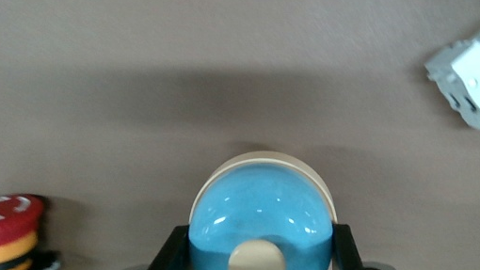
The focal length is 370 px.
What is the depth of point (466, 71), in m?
0.16
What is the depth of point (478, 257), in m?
0.20
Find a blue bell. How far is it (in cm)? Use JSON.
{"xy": [260, 244], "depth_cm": 12.5}
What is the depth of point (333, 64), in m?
0.19
